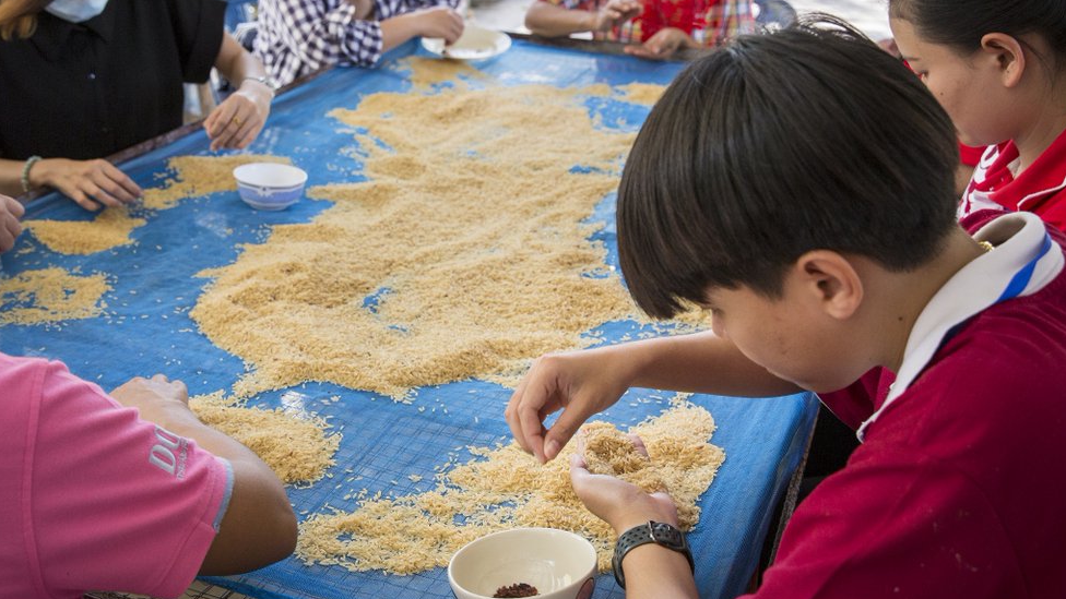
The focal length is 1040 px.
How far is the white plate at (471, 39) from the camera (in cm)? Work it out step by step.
Endpoints: (420, 41), (511, 45)
Actual span ~ 30.9 cm
Apparent span = sqrt((511 - 420)**2 + (45 - 41)**2) = 91 px
Distance = focal length * actual span / apparent span = 1040 * 30.9 / 91 = 353.1 cm
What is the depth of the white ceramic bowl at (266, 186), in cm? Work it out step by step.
Endpoints: (234, 179), (307, 179)
Actual span ~ 16.9 cm
Apparent span = 307 - 234 = 73 px
Distance = focal length * actual span / apparent span = 1040 * 16.9 / 73 = 240.8 cm
